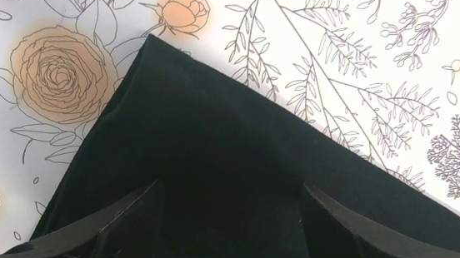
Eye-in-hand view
[request] What's the approach-axis offset to the black cloth at (233,157) from the fingertips (centimeters)? Roughly is fine.
[reply] 1 cm
